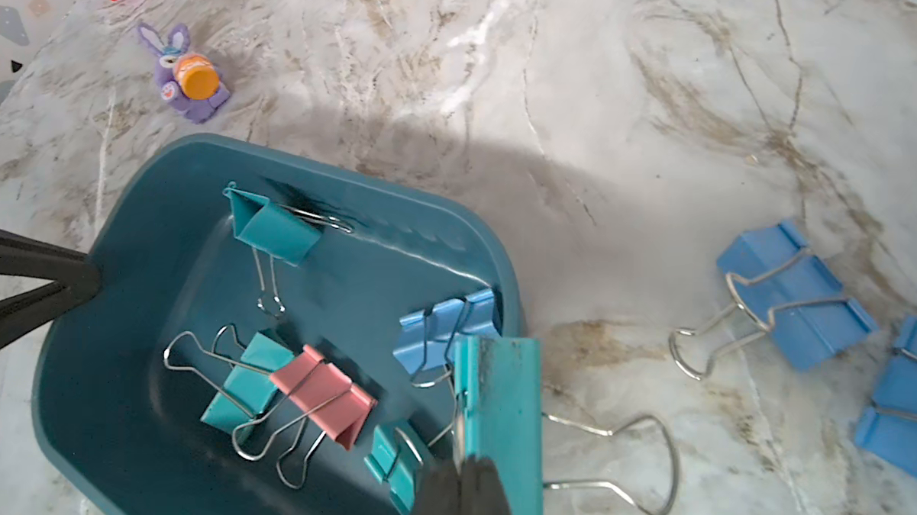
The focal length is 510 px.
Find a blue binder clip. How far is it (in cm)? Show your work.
Position in the image: (786, 288)
Endpoints: (692, 377), (827, 266)
Apparent size = sqrt((827 - 692)^2 + (377 - 266)^2) = 175 px
True size ≈ 6.9 cm
Depth = focal length * true size / apparent size = 510 * 6.9 / 175 = 20.1 cm
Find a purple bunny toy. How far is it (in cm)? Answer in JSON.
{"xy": [185, 72], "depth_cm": 35.9}
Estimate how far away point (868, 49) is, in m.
0.240
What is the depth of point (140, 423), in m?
0.286
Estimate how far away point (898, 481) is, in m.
0.185
